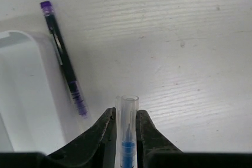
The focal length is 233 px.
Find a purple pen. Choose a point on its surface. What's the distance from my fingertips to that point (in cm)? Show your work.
Where the fingertips would meet: pixel (127, 115), depth ≈ 14.9 cm
Purple pen: pixel (63, 63), depth ≈ 21.9 cm
Forward = object depth - fingertip depth = 21.9 - 14.9 = 7.0 cm
Right of the fingertips ≈ -6.3 cm
Down from the fingertips ≈ -4.1 cm
Total distance = sqrt(forward^2 + right^2 + down^2) = sqrt(7.0^2 + (-6.3)^2 + (-4.1)^2) = 10.3 cm
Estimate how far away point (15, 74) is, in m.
0.224
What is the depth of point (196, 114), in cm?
24.1
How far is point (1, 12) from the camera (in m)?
0.214
